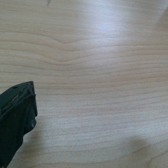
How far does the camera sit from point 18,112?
70 millimeters
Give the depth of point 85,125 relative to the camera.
113 millimeters
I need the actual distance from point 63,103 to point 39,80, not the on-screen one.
30 millimeters
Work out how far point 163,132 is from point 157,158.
22 millimeters
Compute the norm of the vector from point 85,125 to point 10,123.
59 millimeters
